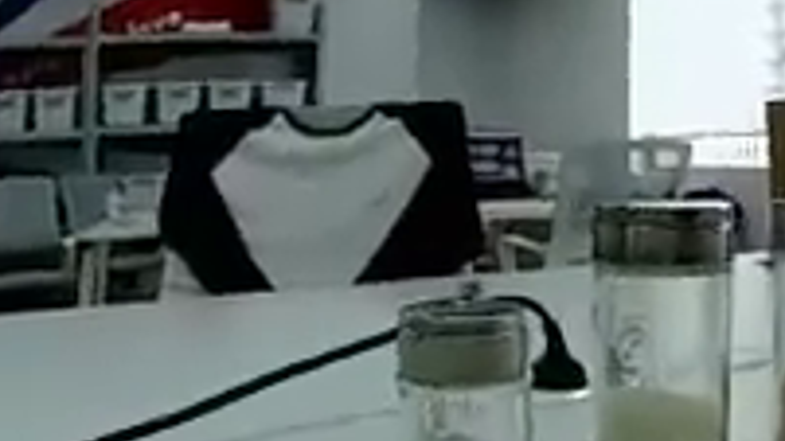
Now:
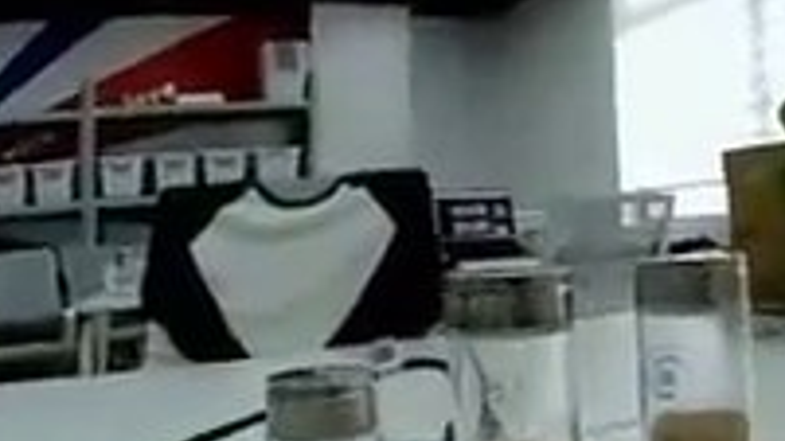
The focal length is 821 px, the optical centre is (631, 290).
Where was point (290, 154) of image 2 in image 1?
[296, 87]
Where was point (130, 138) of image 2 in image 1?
[133, 66]
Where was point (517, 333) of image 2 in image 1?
[671, 271]
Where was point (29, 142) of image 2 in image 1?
[31, 68]
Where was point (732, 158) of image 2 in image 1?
[778, 108]
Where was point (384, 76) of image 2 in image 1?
[394, 12]
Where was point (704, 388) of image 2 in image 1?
out of view
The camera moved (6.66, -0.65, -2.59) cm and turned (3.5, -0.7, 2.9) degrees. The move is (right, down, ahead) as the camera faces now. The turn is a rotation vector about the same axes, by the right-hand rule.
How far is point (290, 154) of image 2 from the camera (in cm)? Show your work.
Same point in image 1: (296, 87)
Lens distortion: too large to triangulate
Depth: about 479.8 cm
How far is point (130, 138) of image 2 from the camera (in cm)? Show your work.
Same point in image 1: (133, 66)
Lens distortion: too large to triangulate
Depth: about 430.8 cm
